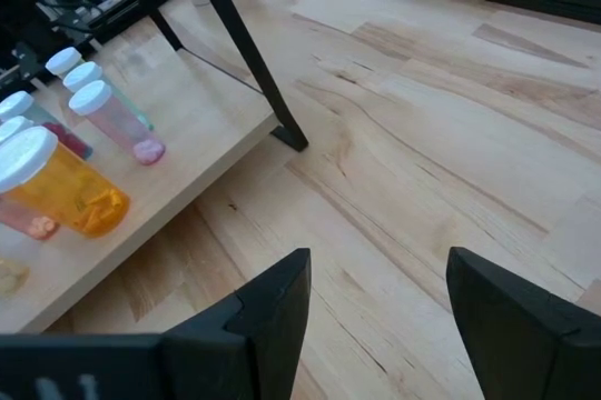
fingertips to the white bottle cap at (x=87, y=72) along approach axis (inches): 7.0
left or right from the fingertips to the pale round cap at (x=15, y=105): left
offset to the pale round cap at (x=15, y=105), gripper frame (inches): 10.1 to the left; 1.1 up; 7.1 forward
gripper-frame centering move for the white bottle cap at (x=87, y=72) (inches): 7.7 to the left; 2.0 up
